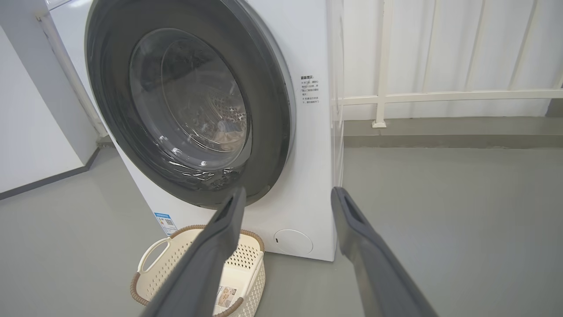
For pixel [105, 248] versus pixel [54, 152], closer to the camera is pixel [105, 248].
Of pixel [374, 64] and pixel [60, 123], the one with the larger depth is pixel [60, 123].
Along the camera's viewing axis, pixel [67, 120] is 1408 millimetres out.
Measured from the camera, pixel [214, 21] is 304 millimetres away.
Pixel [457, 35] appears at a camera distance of 906 millimetres.
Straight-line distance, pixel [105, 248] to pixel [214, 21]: 857 millimetres.
